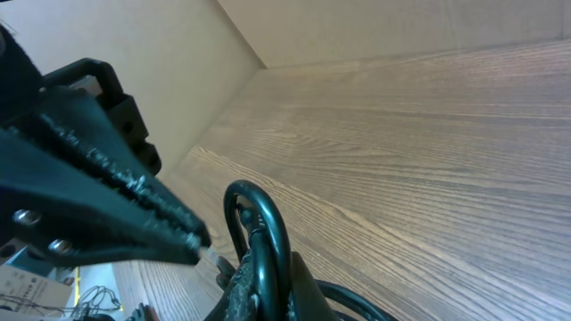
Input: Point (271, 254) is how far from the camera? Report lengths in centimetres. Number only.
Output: 8.1
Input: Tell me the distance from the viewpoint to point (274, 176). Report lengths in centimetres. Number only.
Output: 63.2
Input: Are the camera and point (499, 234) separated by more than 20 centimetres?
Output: Yep
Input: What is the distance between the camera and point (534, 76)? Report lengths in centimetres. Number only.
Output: 41.5
